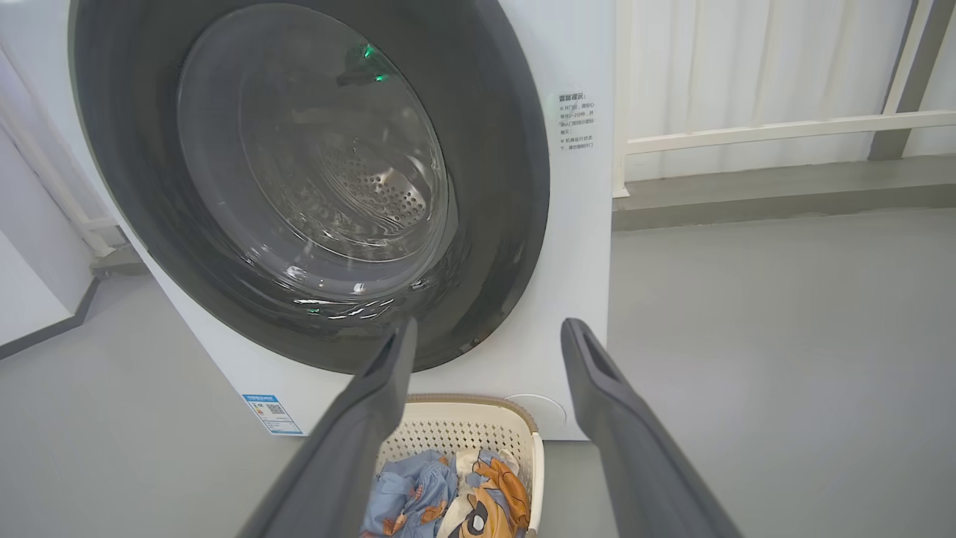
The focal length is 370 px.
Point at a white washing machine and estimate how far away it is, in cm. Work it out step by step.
Pixel: (340, 152)
Edges: (119, 219), (609, 219)
Size in pixels = 609 - 119 = 490 px
Real size: about 53.9 cm
Depth = focal length * real size / size in pixels = 370 * 53.9 / 490 = 40.7 cm
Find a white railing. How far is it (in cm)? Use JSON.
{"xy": [751, 131], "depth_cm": 109.0}
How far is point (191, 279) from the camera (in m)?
0.445
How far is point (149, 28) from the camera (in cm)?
30.0
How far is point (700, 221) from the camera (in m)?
1.129
